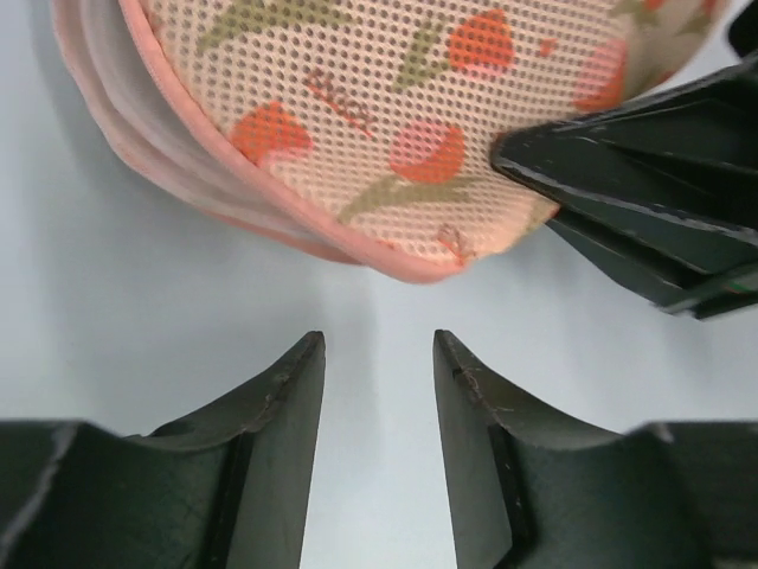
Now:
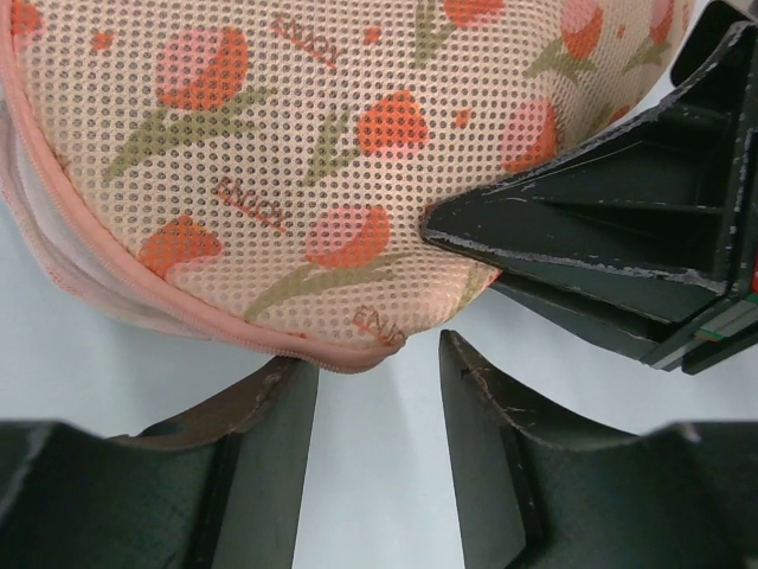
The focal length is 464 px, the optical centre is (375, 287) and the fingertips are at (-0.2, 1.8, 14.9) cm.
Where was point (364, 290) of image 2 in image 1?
[445, 209]
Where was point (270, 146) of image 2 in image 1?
[364, 44]
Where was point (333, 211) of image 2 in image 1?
[416, 123]
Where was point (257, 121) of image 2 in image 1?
[355, 15]
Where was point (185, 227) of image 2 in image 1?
[276, 114]
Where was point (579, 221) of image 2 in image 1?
[641, 169]
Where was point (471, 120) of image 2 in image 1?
[554, 51]
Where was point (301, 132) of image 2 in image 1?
[395, 35]
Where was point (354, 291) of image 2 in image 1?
[436, 208]
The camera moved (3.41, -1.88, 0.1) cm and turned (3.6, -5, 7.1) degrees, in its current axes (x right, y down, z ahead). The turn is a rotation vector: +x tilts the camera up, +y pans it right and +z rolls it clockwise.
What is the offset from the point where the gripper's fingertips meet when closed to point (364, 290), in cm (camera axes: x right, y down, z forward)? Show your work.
Same point in image 1: (445, 209)
Lens distortion: small
Without the rotation = (445, 209) rotated by (-3.6, 5, -7.1) degrees = (478, 227)
Parallax in x = 478 − 364 = 114 px
Pixels from centre = 478 − 375 = 103 px
Depth = (focal length × move right − pixels from centre × move ahead) / parallax = (464 × 3.41 − 103 × 0.1) / 114 = (1582.24 − 10.3) / 114 = 1571.94 / 114 = 13.8 cm
Right of the camera = (x − centre x) × depth / focal length = (364 − 375) × 13.8 / 464 = -0.3 cm
Down from the camera = (y − centre y) × depth / focal length = (290 − 287) × 13.8 / 464 = 0.1 cm
Offset = (right, down, depth) − fingertips = (-0.3, 0.1, 13.8) − (-0.2, 1.8, 14.9) = (-0.1, -1.7, -1.1) cm
Would the fingertips close on that exact spot? no
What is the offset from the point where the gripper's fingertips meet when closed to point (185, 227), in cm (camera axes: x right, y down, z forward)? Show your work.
Same point in image 1: (276, 114)
Lens distortion: small
Without the rotation = (276, 114) rotated by (-3.6, 5, -7.1) degrees = (301, 159)
Parallax in x = 301 − 185 = 116 px
Pixels from centre = 301 − 375 = -74 px
Depth = (focal length × move right − pixels from centre × move ahead) / parallax = (464 × 3.41 − (-74) × 0.1) / 116 = (1582.24 − (-7.4)) / 116 = 1589.64 / 116 = 13.7 cm
Right of the camera = (x − centre x) × depth / focal length = (185 − 375) × 13.7 / 464 = -5.6 cm
Down from the camera = (y − centre y) × depth / focal length = (227 − 287) × 13.7 / 464 = -1.8 cm
Offset = (right, down, depth) − fingertips = (-5.6, -1.8, 13.7) − (-0.2, 1.8, 14.9) = (-5.4, -3.6, -1.2) cm
Would the fingertips close on that exact spot? no
